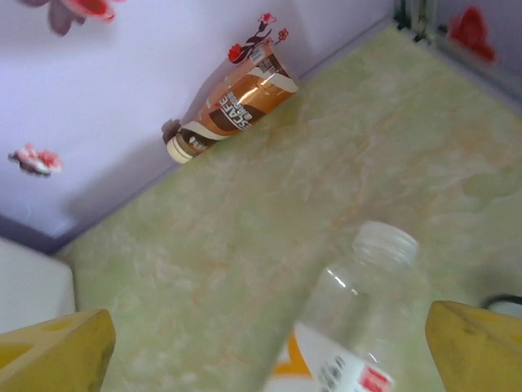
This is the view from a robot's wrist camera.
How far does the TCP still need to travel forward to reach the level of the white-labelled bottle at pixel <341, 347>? 2.3 inches
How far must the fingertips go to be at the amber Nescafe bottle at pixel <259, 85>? 10.2 inches
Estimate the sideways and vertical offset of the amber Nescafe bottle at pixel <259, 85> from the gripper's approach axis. Left 0.2 inches, up 1.6 inches
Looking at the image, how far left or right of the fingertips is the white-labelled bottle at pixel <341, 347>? Right 1.7 inches
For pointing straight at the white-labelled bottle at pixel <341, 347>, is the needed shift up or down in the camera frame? Down
